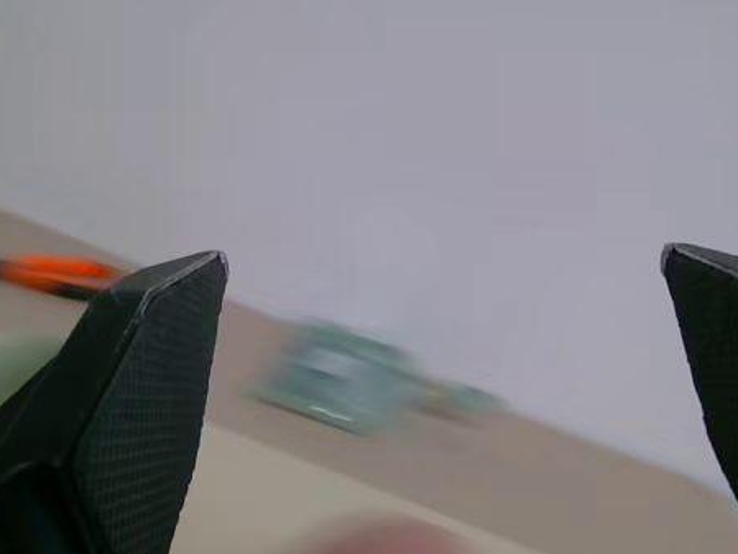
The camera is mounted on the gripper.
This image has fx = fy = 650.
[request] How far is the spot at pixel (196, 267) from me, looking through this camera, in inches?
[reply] That's 3.5 in.
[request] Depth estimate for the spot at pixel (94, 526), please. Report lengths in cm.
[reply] Roughly 6.2 cm.
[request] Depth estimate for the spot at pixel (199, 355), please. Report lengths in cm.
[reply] It's 9.1 cm away.
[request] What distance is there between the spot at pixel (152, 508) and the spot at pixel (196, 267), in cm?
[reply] About 3.1 cm.
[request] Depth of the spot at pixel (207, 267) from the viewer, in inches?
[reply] That's 3.7 in.
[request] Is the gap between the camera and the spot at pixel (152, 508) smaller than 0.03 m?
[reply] no
